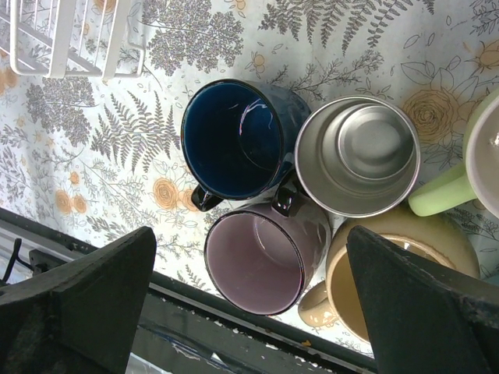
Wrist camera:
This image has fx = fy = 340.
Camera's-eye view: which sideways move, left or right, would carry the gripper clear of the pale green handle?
Left.
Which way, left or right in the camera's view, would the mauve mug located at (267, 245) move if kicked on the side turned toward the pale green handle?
Left.
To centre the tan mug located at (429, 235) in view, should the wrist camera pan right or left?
Right.
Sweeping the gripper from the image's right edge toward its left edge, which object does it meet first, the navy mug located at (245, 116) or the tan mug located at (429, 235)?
The tan mug.
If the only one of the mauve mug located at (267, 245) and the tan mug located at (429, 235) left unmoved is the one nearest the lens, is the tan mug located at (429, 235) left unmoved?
Yes.
